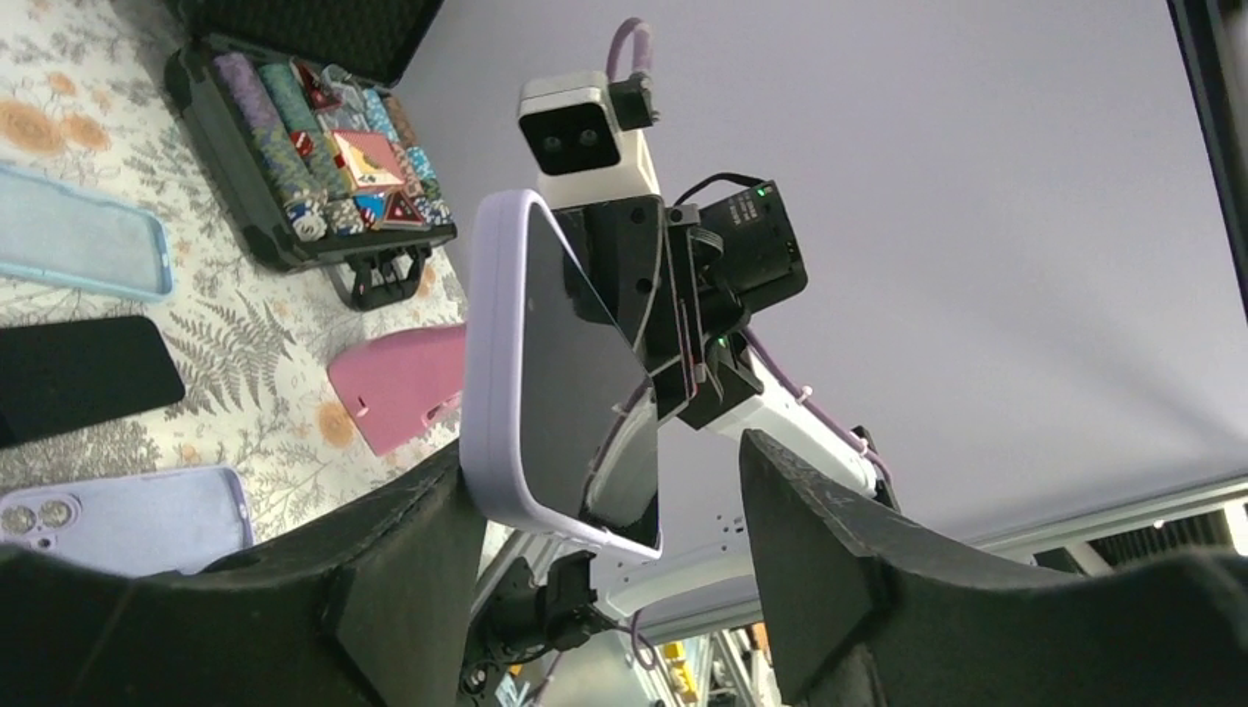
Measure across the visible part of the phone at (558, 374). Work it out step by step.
Actual size ~ 7.4 cm
Edge pixels: (557, 224), (561, 536)
Size in pixels = sqrt((561 - 557)**2 + (536 - 224)**2) = 312 px
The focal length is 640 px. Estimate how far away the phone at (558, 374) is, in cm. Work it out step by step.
Depth = focal length * actual size / size in pixels = 640 * 7.4 / 312 = 15.2 cm
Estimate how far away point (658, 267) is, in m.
0.28
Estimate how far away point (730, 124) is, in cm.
83.9
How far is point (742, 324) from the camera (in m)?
0.40
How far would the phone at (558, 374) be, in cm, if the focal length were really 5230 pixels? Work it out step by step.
Depth = focal length * actual size / size in pixels = 5230 * 7.4 / 312 = 124.0 cm
